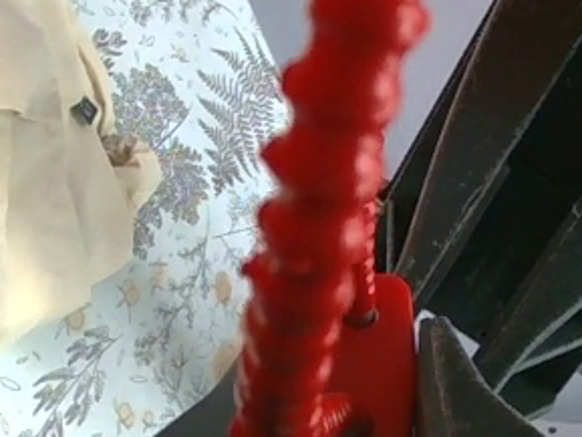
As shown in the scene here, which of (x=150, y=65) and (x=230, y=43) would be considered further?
(x=230, y=43)

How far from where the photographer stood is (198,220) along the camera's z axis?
1.904ft

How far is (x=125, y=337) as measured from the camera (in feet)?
1.641

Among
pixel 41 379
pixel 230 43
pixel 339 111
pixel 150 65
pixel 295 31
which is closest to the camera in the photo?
pixel 339 111

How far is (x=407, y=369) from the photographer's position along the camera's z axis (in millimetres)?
119

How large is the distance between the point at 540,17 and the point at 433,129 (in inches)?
1.68

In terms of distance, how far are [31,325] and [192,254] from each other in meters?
0.172

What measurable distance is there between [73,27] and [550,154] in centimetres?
34.1

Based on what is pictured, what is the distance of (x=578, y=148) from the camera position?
7.64 inches

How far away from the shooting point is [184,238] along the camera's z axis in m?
0.565

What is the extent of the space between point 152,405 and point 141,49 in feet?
0.734

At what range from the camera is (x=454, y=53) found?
0.728 metres

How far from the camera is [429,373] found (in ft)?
0.361

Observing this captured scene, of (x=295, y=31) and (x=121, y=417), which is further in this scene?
(x=295, y=31)

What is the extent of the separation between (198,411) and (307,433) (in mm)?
19

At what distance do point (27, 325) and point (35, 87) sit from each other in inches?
4.16

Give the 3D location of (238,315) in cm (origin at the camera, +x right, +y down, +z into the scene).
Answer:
(-3.4, 6.6, 60.1)

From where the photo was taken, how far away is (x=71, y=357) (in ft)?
1.512

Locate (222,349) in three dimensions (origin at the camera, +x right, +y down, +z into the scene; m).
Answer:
(-0.044, 0.086, 0.577)

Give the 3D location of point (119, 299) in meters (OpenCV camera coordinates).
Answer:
(-0.096, 0.046, 0.502)

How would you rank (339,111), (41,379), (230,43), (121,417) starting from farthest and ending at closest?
(230,43), (121,417), (41,379), (339,111)

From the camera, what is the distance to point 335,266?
67 millimetres

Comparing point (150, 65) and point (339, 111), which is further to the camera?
point (150, 65)
